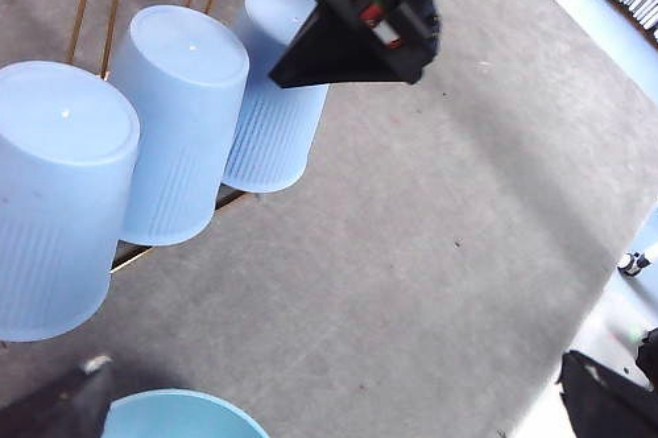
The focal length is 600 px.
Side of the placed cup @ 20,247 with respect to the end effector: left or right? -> For the placed cup @ 20,247, it's left.
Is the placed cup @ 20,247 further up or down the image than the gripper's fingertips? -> The placed cup @ 20,247 is further up in the image.
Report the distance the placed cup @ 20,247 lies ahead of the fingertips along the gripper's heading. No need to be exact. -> Looks like 12 cm.
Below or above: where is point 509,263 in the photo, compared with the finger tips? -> Point 509,263 appears above the finger tips in the photo.
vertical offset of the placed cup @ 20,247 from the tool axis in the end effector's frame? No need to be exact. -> Move 2 cm down.
